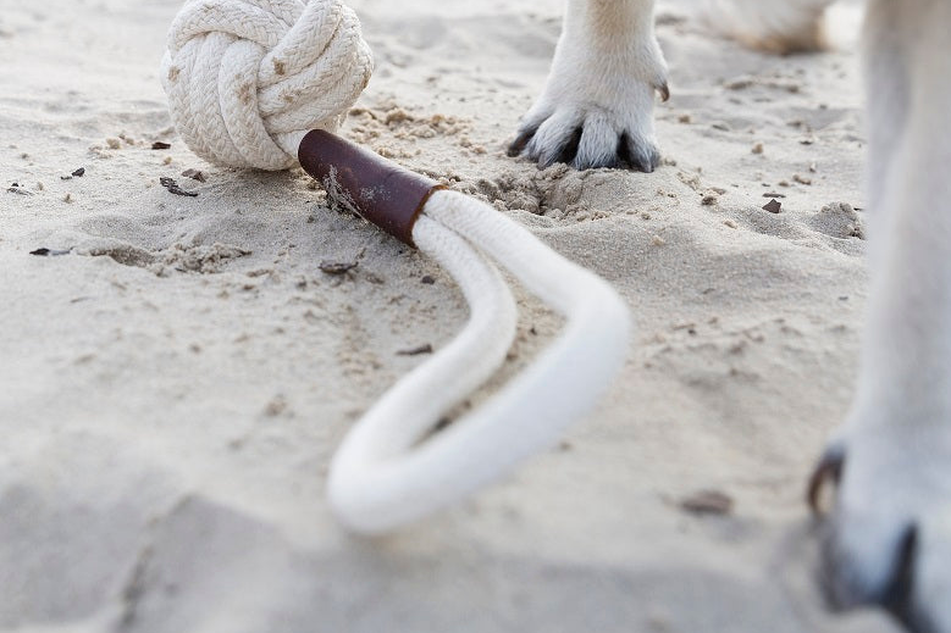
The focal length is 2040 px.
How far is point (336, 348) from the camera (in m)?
0.679
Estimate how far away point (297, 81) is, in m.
0.771
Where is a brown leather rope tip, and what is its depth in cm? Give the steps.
Position in the image: (366, 183)
Edge pixels: (302, 142), (418, 215)
Size in pixels = √((418 - 302)² + (215 - 142)²) = 137 px
Real size ≈ 5.0 cm
Distance from the camera = focal length × real size / size in pixels = 2040 × 5.0 / 137 = 74.5 cm
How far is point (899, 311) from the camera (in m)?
0.623
